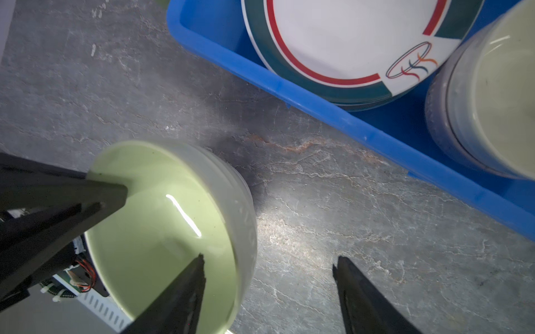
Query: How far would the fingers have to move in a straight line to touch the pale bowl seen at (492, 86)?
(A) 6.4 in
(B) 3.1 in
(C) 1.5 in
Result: A
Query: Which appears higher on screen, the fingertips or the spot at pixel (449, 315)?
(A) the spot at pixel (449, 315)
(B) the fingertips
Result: B
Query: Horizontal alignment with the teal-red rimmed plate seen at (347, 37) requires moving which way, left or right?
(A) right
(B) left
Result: A
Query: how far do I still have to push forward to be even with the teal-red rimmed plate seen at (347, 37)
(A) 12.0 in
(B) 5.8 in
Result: B
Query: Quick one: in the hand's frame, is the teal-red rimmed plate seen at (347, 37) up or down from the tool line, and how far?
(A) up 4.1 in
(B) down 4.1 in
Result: A
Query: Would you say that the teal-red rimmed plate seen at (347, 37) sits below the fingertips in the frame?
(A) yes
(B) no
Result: B
